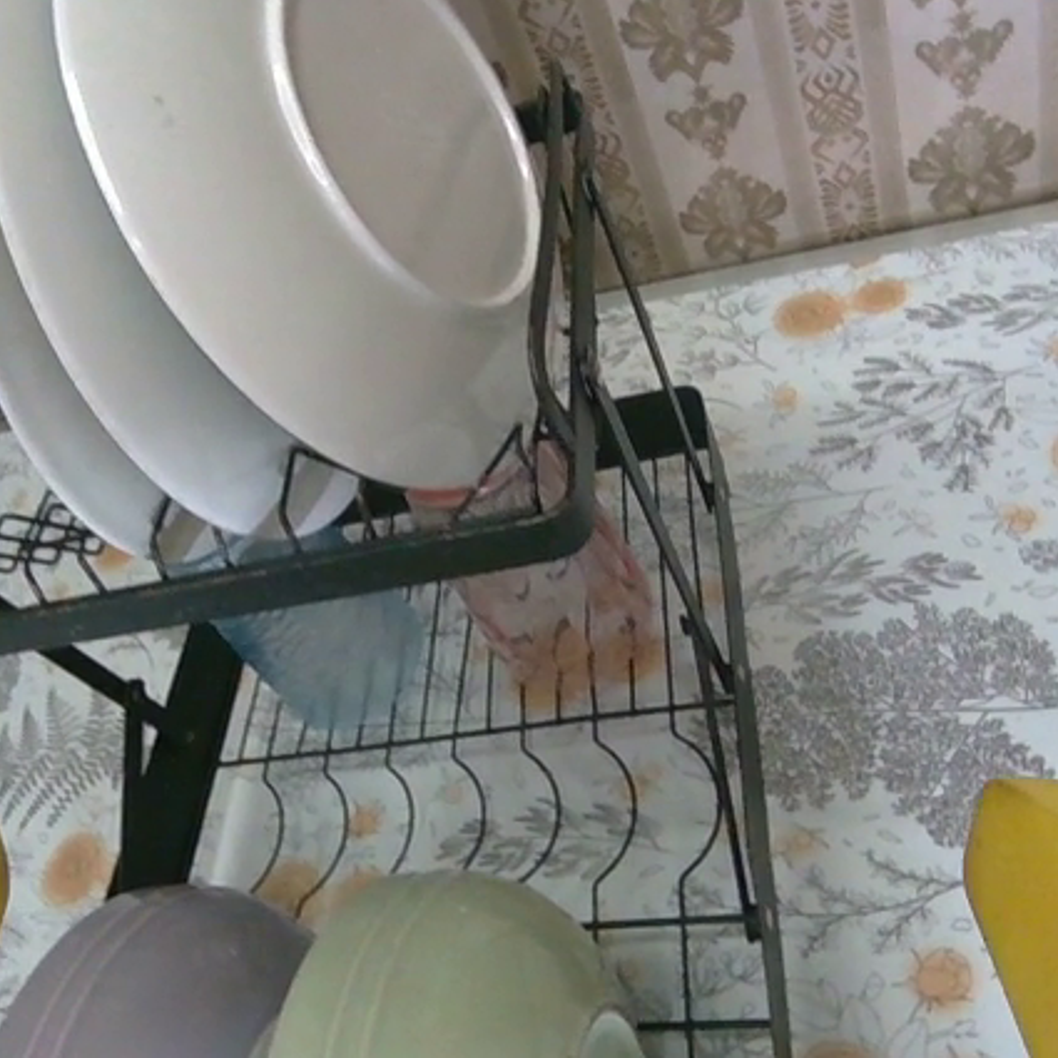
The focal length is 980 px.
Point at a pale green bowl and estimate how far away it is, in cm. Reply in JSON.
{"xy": [456, 964], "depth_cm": 27.0}
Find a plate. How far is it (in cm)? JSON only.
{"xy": [297, 125], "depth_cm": 22.7}
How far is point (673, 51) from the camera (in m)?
0.56
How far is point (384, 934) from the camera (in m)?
0.28
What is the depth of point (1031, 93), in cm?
54.1
